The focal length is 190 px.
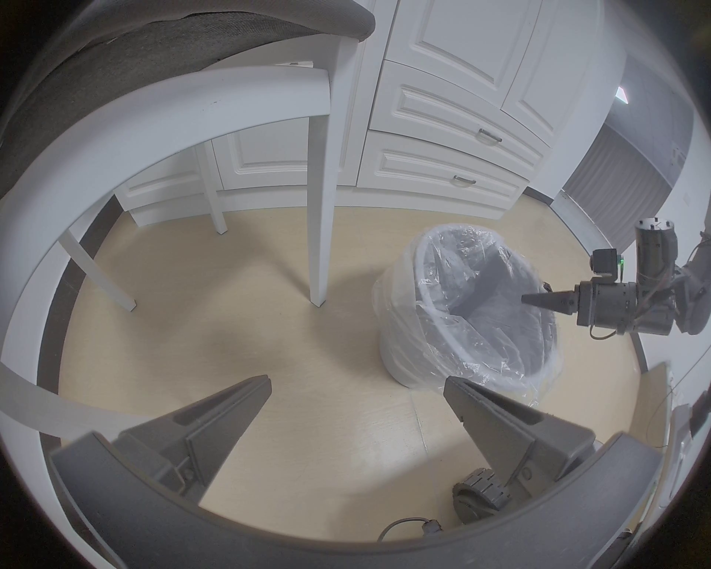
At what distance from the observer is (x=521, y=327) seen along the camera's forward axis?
0.702 feet

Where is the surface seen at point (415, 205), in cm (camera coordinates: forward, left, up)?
(68.5, -23.1, 30.9)

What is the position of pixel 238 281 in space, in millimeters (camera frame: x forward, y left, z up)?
(410, 276, 9)

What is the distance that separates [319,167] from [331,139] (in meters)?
0.031

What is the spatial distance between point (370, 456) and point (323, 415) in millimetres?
113

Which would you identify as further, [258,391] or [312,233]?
[312,233]

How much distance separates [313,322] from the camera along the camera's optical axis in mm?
391

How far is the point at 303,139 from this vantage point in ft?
1.351

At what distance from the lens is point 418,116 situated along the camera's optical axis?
39.5 cm

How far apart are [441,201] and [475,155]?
0.711ft

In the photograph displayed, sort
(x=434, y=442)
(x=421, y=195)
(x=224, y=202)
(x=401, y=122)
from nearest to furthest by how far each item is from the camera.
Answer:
(x=434, y=442) → (x=401, y=122) → (x=224, y=202) → (x=421, y=195)

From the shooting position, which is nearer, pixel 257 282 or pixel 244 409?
pixel 244 409

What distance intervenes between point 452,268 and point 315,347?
0.928 feet

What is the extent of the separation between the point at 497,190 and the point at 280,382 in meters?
1.006

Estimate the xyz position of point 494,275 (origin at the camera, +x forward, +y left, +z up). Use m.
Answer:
(0.257, -0.216, 0.015)

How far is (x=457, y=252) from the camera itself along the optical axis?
25.1 cm

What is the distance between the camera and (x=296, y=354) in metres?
0.349

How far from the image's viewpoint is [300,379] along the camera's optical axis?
0.325 m

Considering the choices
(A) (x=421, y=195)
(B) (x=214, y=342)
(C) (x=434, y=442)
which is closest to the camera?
(C) (x=434, y=442)

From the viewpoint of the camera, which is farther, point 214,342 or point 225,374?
point 214,342

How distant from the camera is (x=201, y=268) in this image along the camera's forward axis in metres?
0.410

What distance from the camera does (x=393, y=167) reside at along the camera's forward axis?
53.2cm

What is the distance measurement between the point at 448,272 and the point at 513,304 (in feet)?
0.385
